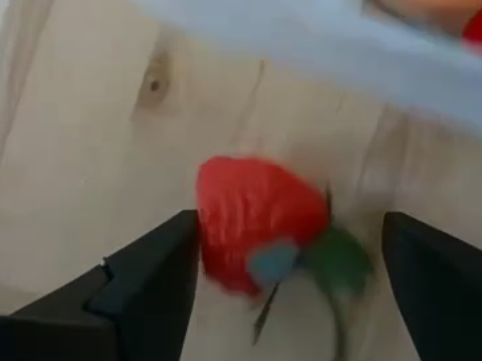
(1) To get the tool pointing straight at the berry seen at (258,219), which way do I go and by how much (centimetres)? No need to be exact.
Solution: Left by 1 cm, up by 1 cm.
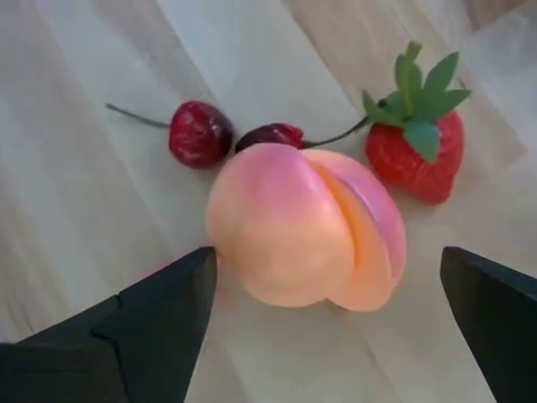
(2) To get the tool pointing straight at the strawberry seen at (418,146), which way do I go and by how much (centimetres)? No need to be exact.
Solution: Right by 2 cm, up by 3 cm.
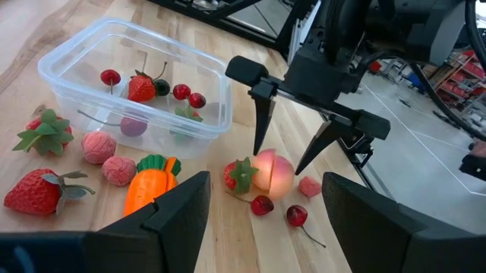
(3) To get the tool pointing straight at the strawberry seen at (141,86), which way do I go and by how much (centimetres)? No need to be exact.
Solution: Left by 14 cm, up by 1 cm.
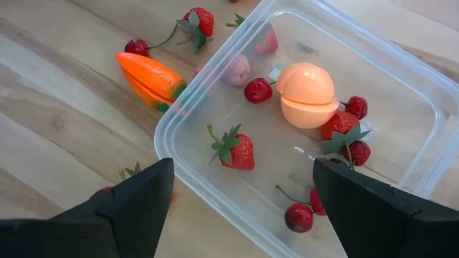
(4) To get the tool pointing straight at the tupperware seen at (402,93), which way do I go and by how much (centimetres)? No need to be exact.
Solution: Right by 18 cm, up by 0 cm.
